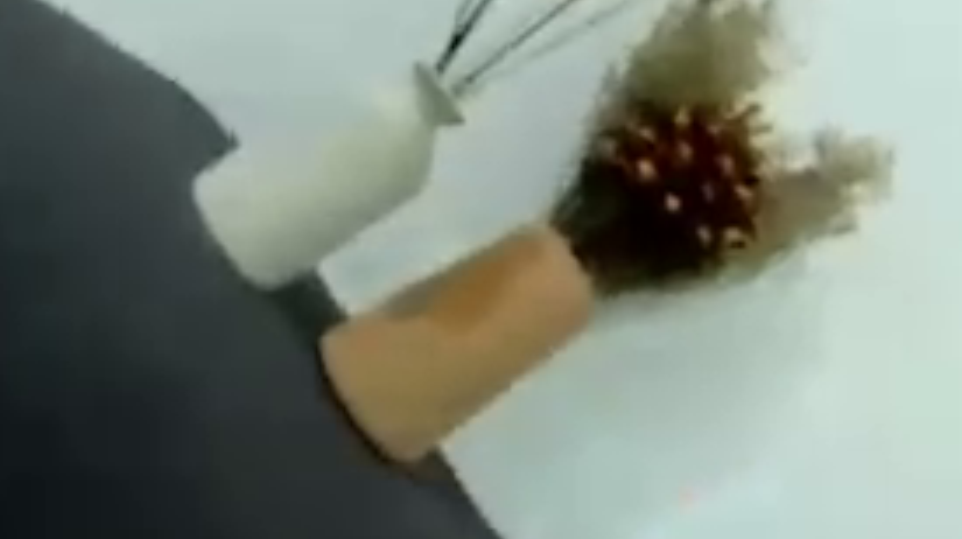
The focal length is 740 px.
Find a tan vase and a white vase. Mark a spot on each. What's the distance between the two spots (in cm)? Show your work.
Tan vase: pixel (418, 362), depth ≈ 37.4 cm
White vase: pixel (285, 204), depth ≈ 36.0 cm
Difference across the image ≈ 10.3 cm
Depth difference = 37.4 − 36.0 = 1.4 cm
Total distance = √(difference across the image² + depth difference²) = √(10.3² + 1.4²) = 10.4 cm
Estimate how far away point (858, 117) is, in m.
0.505
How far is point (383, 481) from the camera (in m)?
0.356
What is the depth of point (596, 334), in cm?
52.0
